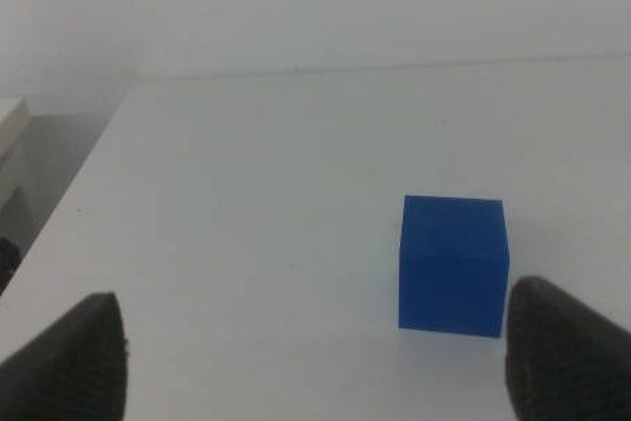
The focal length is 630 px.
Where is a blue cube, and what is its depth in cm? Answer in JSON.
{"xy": [452, 265], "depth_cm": 30.3}
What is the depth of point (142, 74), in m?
0.647
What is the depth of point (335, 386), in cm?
30.5
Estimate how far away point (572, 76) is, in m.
0.584
